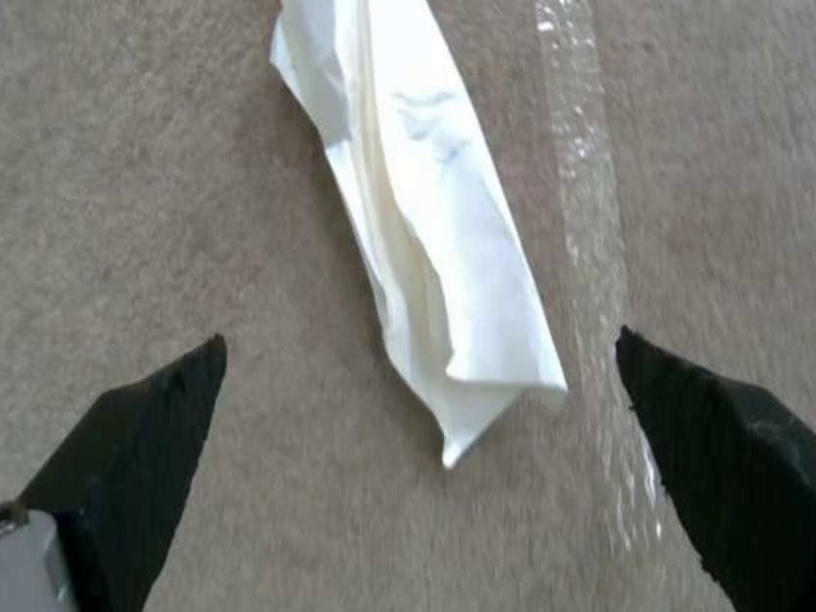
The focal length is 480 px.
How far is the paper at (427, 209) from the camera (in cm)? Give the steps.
Physical size ≈ 7.9 cm
Edges: (355, 238), (499, 181)
Size in the image = √((499 − 355)² + (238 − 181)²) = 155 px
Distance = focal length × physical size / size in the image = 480 × 7.9 / 155 = 24.5 cm
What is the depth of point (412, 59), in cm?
25.4
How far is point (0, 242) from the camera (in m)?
0.252
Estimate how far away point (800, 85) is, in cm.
33.5
